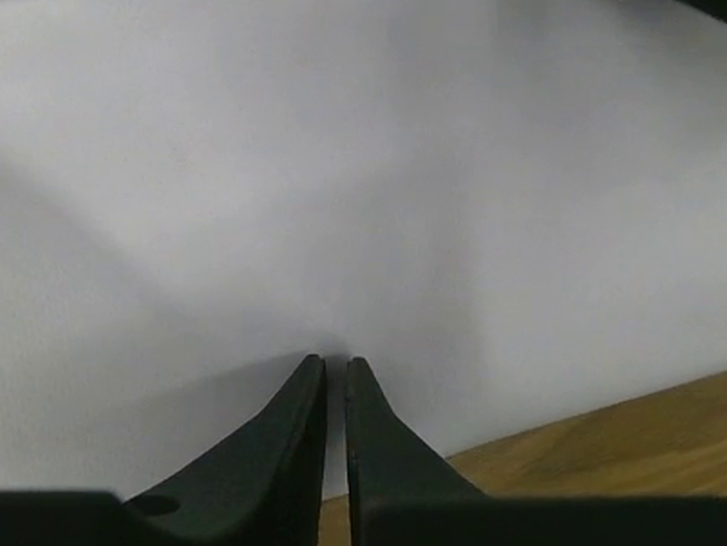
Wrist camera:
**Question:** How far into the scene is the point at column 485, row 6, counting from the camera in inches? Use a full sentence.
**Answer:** The camera sees the point at column 485, row 6 at a depth of 5.6 in.

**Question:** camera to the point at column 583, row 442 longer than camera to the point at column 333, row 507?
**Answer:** yes

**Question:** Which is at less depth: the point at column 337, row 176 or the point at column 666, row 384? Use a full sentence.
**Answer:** Of the point at column 337, row 176 and the point at column 666, row 384, the shallower in depth is the point at column 337, row 176.

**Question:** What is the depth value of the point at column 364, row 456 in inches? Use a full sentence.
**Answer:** The z-distance from the camera to the point at column 364, row 456 is 3.6 in.

